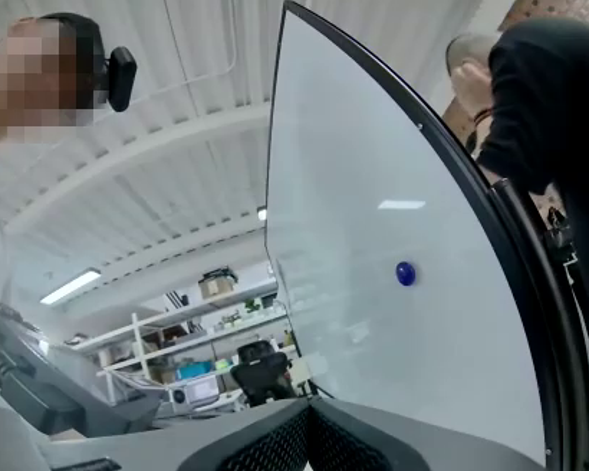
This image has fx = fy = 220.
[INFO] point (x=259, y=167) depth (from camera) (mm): 2712
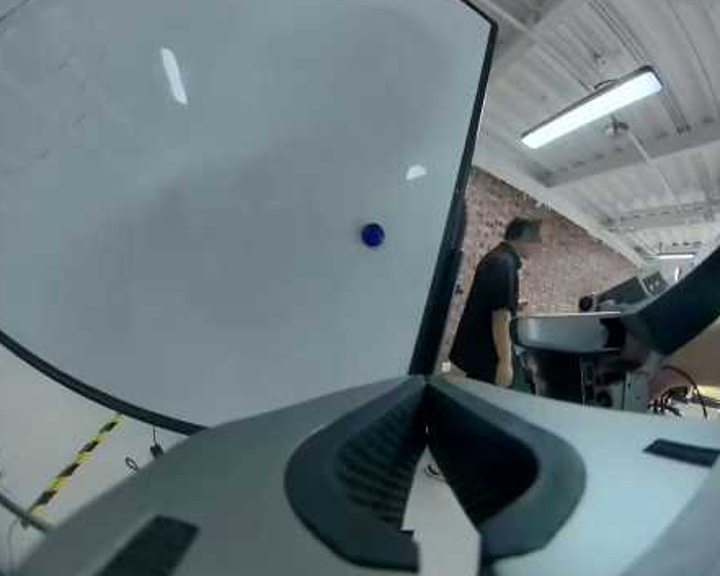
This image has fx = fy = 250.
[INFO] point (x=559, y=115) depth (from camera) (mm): 1213
